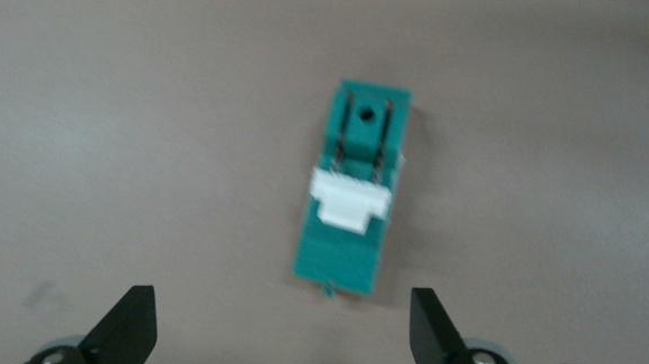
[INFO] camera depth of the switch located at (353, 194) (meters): 0.213
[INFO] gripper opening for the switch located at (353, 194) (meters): 0.041
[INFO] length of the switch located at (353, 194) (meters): 0.123
